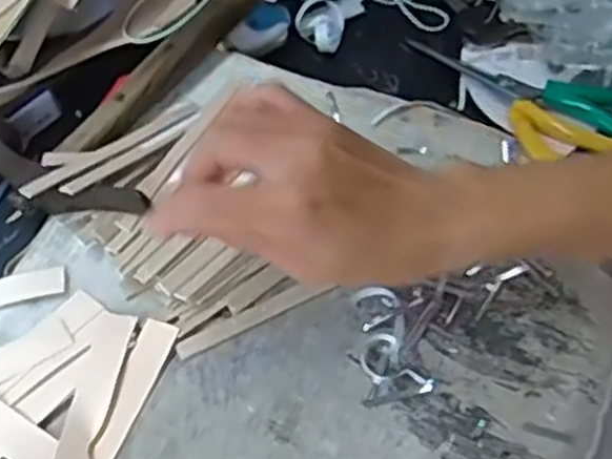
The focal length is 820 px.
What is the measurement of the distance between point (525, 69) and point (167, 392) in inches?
11.97

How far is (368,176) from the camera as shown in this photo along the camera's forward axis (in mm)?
346

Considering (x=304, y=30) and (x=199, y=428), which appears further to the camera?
(x=304, y=30)

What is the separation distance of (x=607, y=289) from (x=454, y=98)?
167 mm

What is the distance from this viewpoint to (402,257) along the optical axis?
35.3 centimetres

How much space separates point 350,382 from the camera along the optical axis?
385 millimetres

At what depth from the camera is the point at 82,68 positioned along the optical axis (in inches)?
20.32

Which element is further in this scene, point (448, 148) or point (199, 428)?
point (448, 148)

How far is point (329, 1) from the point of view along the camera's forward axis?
0.548 metres

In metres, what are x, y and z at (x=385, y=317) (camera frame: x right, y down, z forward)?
(0.039, 0.044, 0.401)

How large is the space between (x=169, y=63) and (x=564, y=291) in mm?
254

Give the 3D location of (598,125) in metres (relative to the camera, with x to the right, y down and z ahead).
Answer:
(0.167, -0.058, 0.473)

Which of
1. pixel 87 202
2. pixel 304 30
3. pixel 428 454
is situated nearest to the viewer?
pixel 428 454

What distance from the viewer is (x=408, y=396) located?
378mm

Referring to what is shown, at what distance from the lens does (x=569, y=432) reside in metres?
0.366

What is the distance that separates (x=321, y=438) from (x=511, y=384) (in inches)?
3.63

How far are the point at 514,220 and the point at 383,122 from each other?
14.3 cm

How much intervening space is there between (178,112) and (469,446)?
0.250 metres

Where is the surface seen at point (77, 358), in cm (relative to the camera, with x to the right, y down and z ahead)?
(-11.1, 6.3, 39.4)

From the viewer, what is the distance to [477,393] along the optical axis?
0.377 m

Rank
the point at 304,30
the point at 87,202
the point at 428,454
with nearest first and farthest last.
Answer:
the point at 428,454 → the point at 87,202 → the point at 304,30

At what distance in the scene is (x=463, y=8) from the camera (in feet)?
1.797

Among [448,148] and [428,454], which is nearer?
[428,454]
